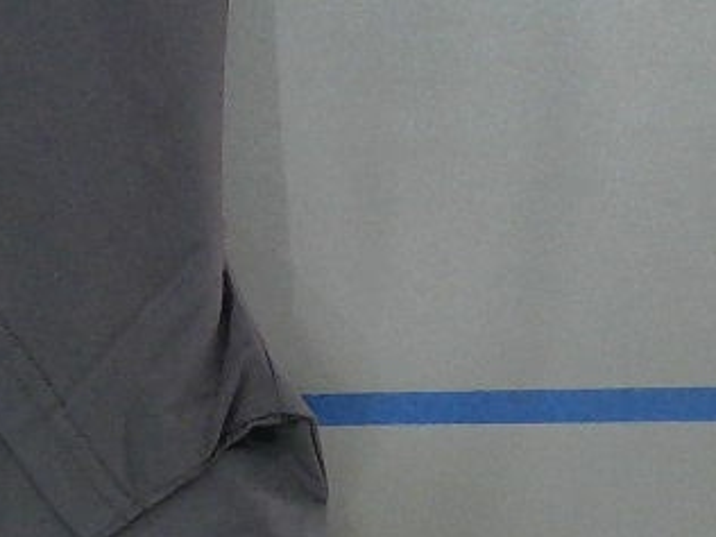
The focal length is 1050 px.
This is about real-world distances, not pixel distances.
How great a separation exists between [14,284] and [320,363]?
0.10m

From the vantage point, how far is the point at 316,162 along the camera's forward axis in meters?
0.31

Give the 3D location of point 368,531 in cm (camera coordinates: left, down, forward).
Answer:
(-0.3, 7.8, 31.1)

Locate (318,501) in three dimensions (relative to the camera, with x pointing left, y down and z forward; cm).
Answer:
(1.2, 6.9, 30.9)

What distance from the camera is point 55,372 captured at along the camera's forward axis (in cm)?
30.9

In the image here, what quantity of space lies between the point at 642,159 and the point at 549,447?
88 mm

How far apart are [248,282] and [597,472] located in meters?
0.12

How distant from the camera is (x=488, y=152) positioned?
31.0 centimetres

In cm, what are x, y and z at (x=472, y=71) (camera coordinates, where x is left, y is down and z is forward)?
(-3.3, -5.8, 31.0)

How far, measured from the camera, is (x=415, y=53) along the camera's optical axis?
12.22 inches

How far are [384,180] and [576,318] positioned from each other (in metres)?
0.07

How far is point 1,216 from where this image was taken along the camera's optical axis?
0.31 metres

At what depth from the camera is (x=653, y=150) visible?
0.31 m

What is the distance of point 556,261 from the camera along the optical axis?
0.31m

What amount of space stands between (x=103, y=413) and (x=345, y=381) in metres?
0.07

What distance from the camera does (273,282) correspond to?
31.2cm

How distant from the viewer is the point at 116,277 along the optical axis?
0.31 m

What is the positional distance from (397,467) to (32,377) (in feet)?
0.37
